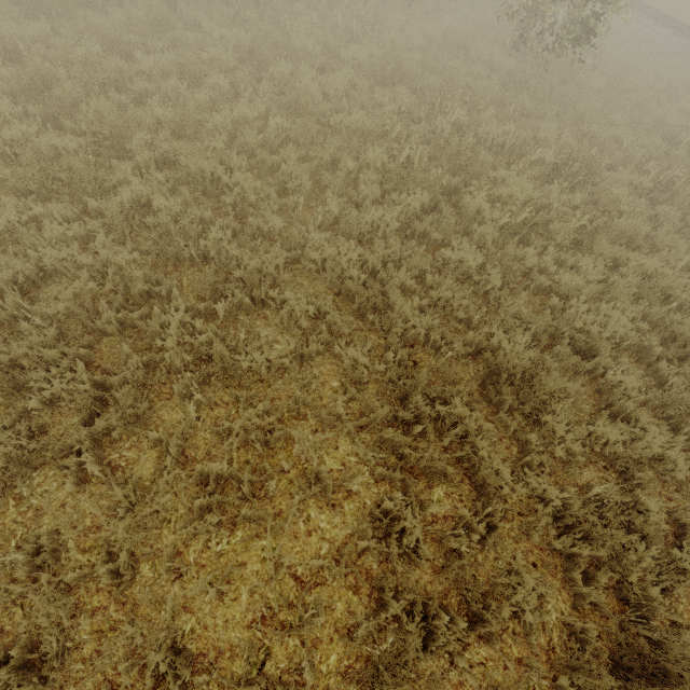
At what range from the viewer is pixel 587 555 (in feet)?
12.1

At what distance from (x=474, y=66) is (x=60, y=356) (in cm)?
1242

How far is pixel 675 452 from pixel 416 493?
316cm

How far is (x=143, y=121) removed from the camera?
5.27m

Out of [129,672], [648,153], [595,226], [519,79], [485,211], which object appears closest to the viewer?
[129,672]

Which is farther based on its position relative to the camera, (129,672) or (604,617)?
(604,617)

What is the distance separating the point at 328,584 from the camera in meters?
3.13

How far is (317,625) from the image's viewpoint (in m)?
2.96

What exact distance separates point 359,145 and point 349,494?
6.31m

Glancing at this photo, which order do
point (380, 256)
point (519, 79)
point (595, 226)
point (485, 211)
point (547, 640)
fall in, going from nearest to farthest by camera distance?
point (547, 640), point (380, 256), point (485, 211), point (595, 226), point (519, 79)

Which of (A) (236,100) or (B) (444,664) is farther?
(A) (236,100)

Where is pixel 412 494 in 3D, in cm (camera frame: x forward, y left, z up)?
(351, -69, -152)

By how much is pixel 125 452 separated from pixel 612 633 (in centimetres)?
506

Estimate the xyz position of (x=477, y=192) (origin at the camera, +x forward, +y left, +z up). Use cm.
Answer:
(568, -217, 251)

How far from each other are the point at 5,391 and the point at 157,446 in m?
1.53

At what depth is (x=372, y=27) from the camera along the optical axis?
368 inches

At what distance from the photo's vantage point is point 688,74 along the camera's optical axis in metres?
13.4

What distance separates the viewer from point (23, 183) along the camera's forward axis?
4.69m

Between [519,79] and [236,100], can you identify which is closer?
[236,100]

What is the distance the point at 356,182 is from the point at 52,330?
5255 millimetres

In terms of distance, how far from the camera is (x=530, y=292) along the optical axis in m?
5.74

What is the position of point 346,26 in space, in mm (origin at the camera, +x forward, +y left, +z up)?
(9438, -44, 8715)

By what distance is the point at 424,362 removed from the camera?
4.61 meters
